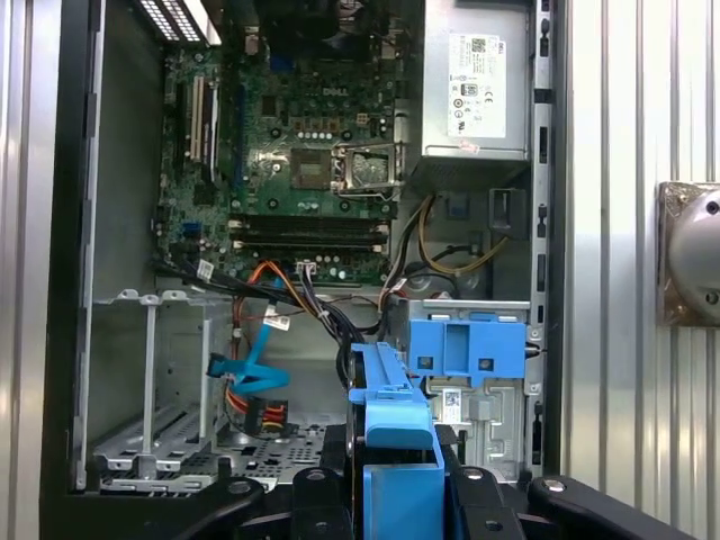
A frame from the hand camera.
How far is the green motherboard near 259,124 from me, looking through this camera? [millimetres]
467 millimetres.

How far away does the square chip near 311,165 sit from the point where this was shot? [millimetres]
It's roughly 465 millimetres from the lens.

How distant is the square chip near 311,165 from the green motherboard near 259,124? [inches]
The distance is about 2.8 inches.

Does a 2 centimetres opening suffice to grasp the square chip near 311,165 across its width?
Nope

